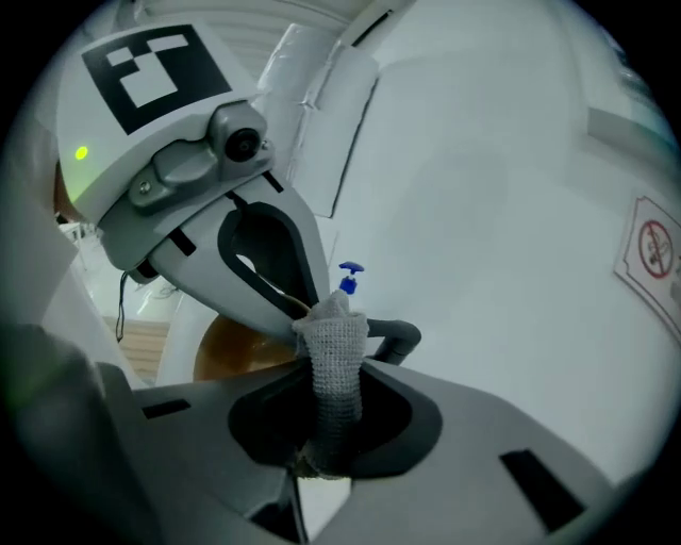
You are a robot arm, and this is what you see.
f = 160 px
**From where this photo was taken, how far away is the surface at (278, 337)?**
8.2 cm

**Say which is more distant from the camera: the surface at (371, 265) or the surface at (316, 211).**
the surface at (316, 211)

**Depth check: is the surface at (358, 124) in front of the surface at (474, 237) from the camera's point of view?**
no

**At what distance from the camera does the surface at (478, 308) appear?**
19.5 cm

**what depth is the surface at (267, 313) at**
7.8 cm

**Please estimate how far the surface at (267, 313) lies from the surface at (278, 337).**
1.6 cm

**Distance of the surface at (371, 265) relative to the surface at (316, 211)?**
31.4 cm

